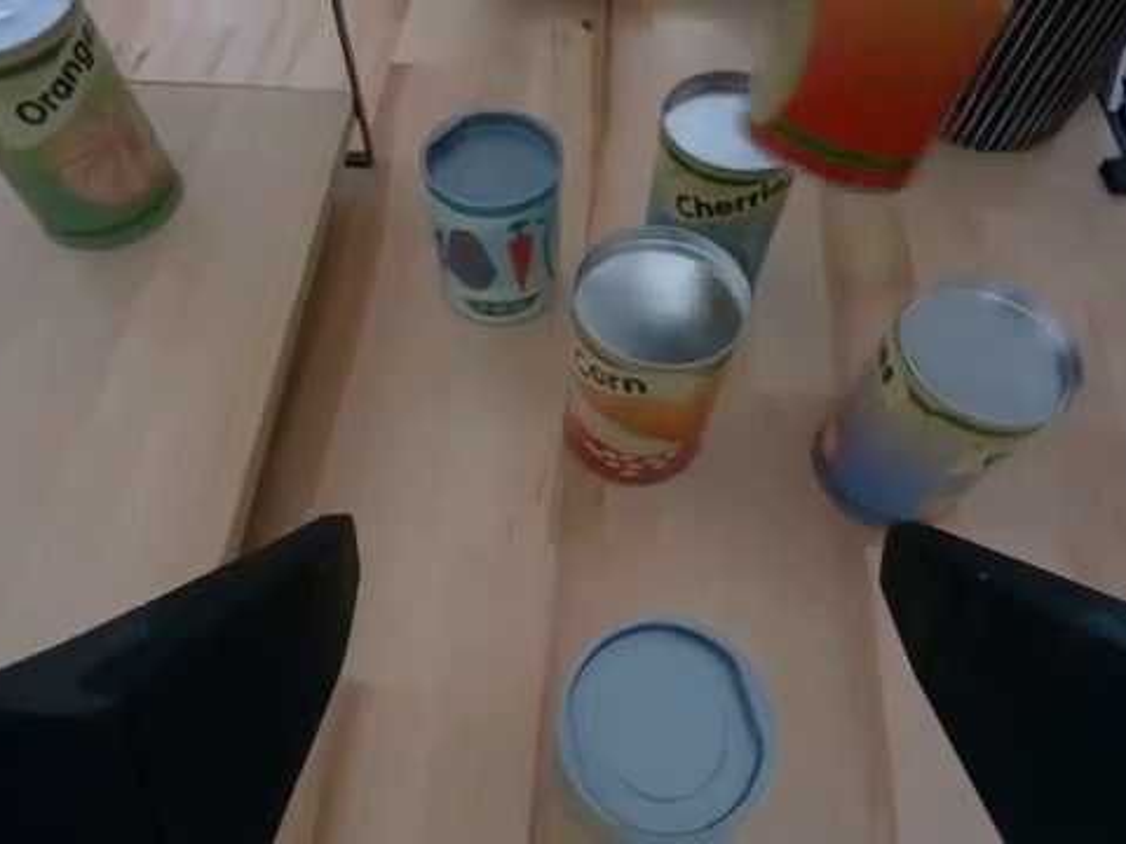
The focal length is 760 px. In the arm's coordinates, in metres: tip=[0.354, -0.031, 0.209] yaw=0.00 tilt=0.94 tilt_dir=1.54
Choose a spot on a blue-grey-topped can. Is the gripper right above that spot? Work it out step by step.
Blue-grey-topped can: at (662, 718)
Going straight down, the gripper lands at: (590, 755)
Offset right in the picture ≈ 0.022 m
Offset up in the picture ≈ 0.011 m
Picture right, in the arm's axes = (cos(yaw), sin(yaw)) = (cos(0.00), sin(0.00)) = (1.000, 0.000)
Picture up, in the arm's axes = (-sin(yaw), cos(yaw)) = (0.000, 1.000)
Move = offset right × picture right + offset up × picture up = 0.022 × (1.000, 0.000) + 0.011 × (0.000, 1.000) = (0.022, 0.011) m
Target = tip + move = (0.354, -0.031) + (0.022, 0.011) = (0.376, -0.020) m
Distance to move = √(0.022² + 0.011²) = 0.025 m
Lined up (within 0.02 m)? 0.025 ≥ 0.02, so no
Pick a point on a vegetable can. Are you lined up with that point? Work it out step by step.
Vegetable can: at (493, 212)
Going straight down, the gripper lands at: (590, 755)
Offset right in the picture ≈ -0.039 m
Offset up in the picture ≈ 0.219 m
Picture right, in the arm's axes = (cos(yaw), sin(yaw)) = (cos(0.00), sin(0.00)) = (1.000, 0.000)
Picture up, in the arm's axes = (-sin(yaw), cos(yaw)) = (0.000, 1.000)
Move = offset right × picture right + offset up × picture up = -0.039 × (1.000, 0.000) + 0.219 × (0.000, 1.000) = (-0.039, 0.219) m
Target = tip + move = (0.354, -0.031) + (-0.039, 0.219) = (0.315, 0.188) m
Distance to move = √((-0.039)² + 0.219²) = 0.222 m
Lined up (within 0.02 m)? 0.222 ≥ 0.02, so no
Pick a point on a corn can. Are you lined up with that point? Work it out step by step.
Corn can: at (660, 352)
Going straight down, the gripper lands at: (590, 755)
Offset right in the picture ≈ 0.027 m
Offset up in the picture ≈ 0.133 m
Picture right, in the arm's axes = (cos(yaw), sin(yaw)) = (cos(0.00), sin(0.00)) = (1.000, 0.000)
Picture up, in the arm's axes = (-sin(yaw), cos(yaw)) = (0.000, 1.000)
Move = offset right × picture right + offset up × picture up = 0.027 × (1.000, 0.000) + 0.133 × (0.000, 1.000) = (0.027, 0.133) m
Target = tip + move = (0.354, -0.031) + (0.027, 0.133) = (0.381, 0.102) m
Distance to move = √(0.027² + 0.133²) = 0.136 m
Lined up (within 0.02 m)? 0.136 ≥ 0.02, so no
